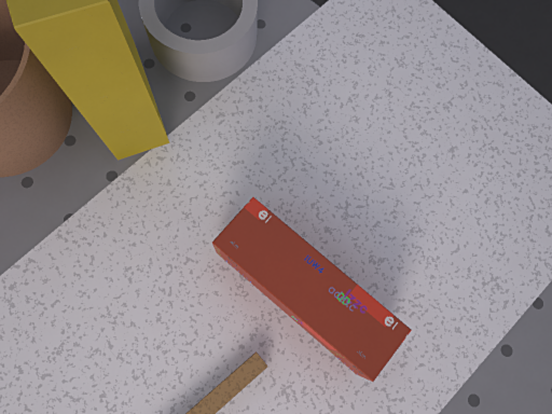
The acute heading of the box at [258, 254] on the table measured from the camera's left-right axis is 40 degrees.
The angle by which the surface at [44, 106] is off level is 86 degrees.
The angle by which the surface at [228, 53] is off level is 89 degrees.
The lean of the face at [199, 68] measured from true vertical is 0 degrees.
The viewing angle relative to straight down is 14 degrees.
